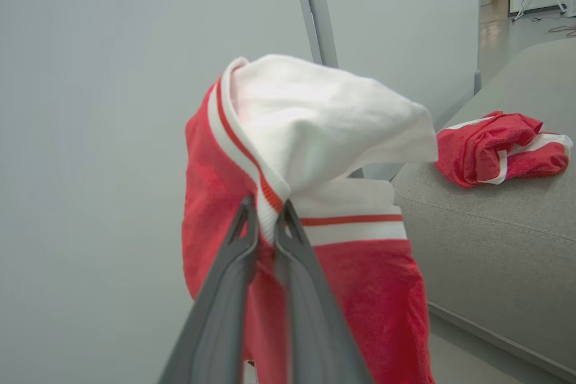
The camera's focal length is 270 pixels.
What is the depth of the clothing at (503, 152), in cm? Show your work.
Actual span ≈ 10.3 cm
Edges: (497, 111), (507, 178)
Span in the image = √((507 - 497)² + (178 - 111)²) = 68 px
Distance from the camera = focal length · actual span / span in the image = 270 · 10.3 / 68 = 40.9 cm
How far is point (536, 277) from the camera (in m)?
0.35
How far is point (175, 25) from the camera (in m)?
0.45
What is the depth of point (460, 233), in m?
0.42
